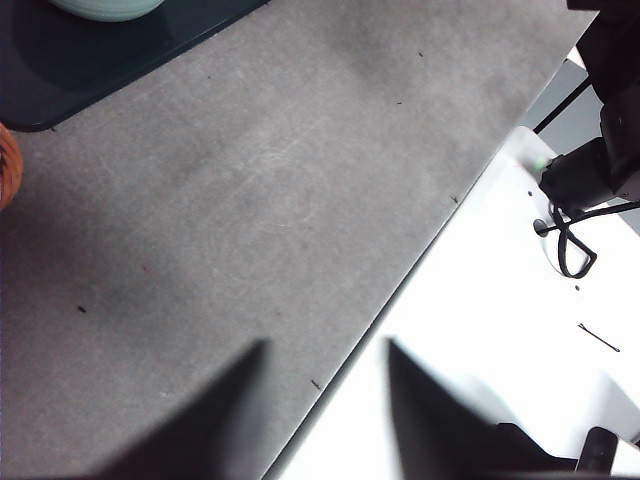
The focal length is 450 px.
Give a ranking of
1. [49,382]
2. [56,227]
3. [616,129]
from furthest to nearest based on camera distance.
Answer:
1. [616,129]
2. [56,227]
3. [49,382]

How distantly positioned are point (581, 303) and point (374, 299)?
0.768 feet

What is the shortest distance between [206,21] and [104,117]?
0.123 m

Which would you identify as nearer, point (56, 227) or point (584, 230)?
point (56, 227)

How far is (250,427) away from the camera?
11.51 inches

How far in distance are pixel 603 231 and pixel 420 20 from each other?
30.5 centimetres

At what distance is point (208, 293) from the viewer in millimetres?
308

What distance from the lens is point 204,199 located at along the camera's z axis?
0.327 m

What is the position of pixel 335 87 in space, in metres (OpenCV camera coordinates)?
(0.007, -0.139, 0.411)

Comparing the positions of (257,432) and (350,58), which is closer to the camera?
(257,432)

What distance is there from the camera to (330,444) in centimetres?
31.1

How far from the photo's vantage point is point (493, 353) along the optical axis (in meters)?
0.390

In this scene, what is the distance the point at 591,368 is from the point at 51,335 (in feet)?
1.464

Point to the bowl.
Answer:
(108, 9)

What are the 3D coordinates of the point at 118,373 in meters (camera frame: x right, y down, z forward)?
(-0.124, 0.079, 0.272)

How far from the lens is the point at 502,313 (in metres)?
0.408

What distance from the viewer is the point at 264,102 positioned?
0.374 metres

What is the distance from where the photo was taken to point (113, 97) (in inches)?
12.73
